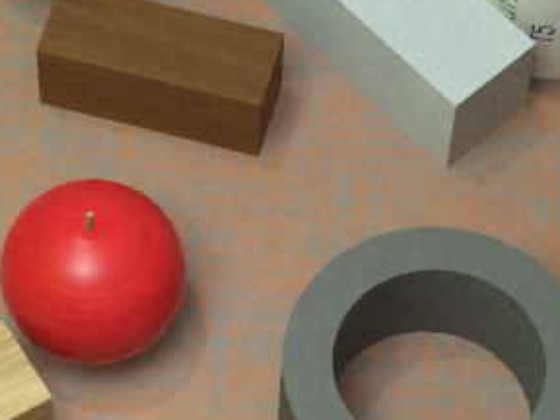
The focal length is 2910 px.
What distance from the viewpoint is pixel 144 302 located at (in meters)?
1.045

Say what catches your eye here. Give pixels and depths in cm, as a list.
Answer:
- block (391, 16): 111.4 cm

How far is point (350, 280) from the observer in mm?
1053

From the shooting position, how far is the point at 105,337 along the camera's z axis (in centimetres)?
104.6

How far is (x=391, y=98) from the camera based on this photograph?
113.3cm
